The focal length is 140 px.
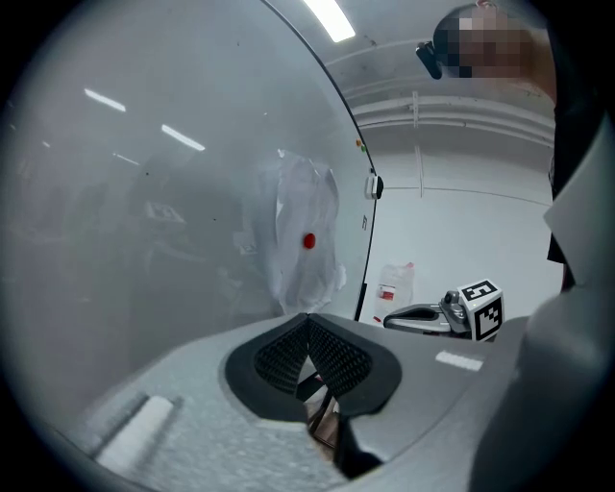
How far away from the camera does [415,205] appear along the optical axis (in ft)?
4.129

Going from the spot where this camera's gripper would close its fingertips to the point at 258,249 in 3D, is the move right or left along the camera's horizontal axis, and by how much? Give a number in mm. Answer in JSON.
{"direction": "left", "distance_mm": 76}

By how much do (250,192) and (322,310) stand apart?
1.038ft

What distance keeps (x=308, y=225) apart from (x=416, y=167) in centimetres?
183.0

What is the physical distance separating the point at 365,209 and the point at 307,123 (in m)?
0.435

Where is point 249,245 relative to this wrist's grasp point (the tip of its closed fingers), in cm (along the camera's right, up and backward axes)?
(-8.5, 5.2, -7.5)

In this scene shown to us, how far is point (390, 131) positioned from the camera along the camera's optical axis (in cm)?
149.4

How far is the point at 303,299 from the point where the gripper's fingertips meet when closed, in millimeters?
173

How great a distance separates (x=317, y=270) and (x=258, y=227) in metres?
0.167

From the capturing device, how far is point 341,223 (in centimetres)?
39.8

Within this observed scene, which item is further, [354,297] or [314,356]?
[354,297]

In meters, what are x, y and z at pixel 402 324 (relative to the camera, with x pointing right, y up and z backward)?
(0.148, -0.125, -0.186)

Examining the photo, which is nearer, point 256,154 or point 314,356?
point 314,356

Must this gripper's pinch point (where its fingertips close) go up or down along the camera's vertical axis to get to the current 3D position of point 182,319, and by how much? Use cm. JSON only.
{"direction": "down", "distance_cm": 2.9}

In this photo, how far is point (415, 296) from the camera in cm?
104.5

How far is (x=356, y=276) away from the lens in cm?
56.8

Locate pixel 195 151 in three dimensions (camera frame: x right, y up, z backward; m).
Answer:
(-0.120, 0.100, -0.116)

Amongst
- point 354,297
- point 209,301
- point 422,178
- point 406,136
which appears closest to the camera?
point 209,301

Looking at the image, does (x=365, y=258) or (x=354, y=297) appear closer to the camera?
(x=354, y=297)

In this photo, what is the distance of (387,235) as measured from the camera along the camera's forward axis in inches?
52.67

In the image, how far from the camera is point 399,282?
0.974 meters

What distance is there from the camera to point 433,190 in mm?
1173

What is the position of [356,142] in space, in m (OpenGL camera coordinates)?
(0.190, 0.390, -0.474)

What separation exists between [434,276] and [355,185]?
1184mm

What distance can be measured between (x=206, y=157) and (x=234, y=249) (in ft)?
0.372

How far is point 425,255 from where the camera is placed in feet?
3.605

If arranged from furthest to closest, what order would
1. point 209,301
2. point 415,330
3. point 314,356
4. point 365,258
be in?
point 365,258, point 415,330, point 209,301, point 314,356
